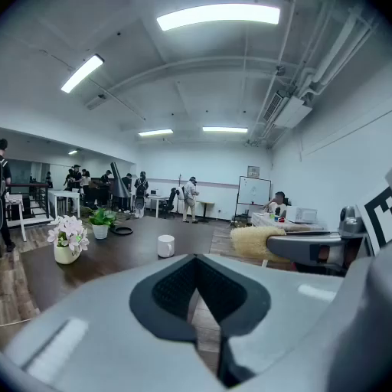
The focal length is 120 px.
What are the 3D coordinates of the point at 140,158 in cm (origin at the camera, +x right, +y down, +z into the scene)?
(-252.3, -174.0, 484.1)

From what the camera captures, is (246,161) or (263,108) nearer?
(263,108)

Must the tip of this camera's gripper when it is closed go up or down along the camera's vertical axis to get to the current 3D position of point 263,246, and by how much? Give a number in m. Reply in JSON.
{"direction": "down", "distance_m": 0.022}

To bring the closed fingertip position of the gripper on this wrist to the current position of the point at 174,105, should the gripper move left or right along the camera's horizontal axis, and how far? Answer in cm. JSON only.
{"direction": "left", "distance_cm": 59.7}

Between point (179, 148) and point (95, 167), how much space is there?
3.592 m

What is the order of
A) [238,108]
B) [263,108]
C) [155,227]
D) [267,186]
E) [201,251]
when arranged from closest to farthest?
1. [201,251]
2. [155,227]
3. [263,108]
4. [238,108]
5. [267,186]

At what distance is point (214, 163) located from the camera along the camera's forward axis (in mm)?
4254

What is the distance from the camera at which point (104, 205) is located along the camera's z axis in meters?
3.572

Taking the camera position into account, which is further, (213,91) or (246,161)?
(246,161)

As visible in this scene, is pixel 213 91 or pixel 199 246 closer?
pixel 199 246

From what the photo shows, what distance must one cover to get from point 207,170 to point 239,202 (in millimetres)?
1701

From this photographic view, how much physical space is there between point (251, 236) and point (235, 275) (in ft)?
0.403

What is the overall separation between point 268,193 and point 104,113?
6096mm

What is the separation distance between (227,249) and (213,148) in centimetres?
358.6

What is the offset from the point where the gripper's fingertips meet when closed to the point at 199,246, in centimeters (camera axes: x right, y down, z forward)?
(1.7, 26.1, 57.3)

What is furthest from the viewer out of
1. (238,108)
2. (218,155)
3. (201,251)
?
(218,155)

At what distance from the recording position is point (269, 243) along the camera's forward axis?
0.146m

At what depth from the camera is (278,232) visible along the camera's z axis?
149 millimetres

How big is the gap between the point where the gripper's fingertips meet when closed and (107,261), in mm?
546

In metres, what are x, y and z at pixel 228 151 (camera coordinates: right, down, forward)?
(1.229, -1.692, 4.140)

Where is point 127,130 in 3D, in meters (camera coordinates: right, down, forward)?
(-2.625, -2.542, 3.730)

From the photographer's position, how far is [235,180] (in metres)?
4.131

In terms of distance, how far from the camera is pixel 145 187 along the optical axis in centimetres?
332.4

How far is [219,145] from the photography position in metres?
4.194

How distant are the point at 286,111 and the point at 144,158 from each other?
517.3 centimetres

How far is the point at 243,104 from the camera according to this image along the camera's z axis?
7.684 feet

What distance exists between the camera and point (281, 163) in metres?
3.145
